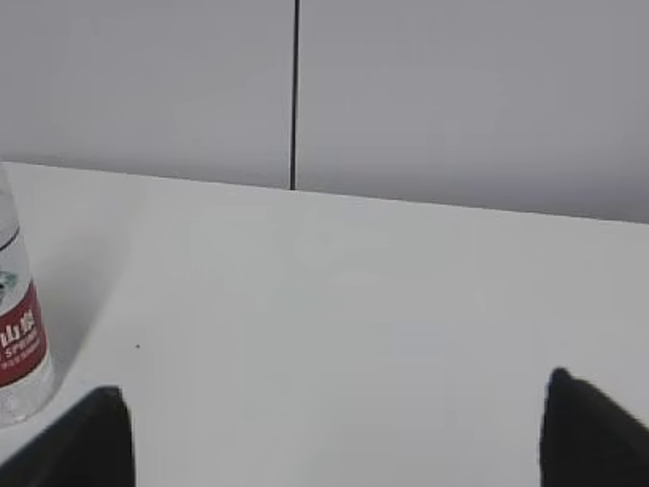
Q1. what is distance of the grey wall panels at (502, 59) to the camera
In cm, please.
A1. 65.2 cm.

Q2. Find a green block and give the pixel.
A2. Not in this picture.

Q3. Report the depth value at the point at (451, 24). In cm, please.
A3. 63.6 cm.

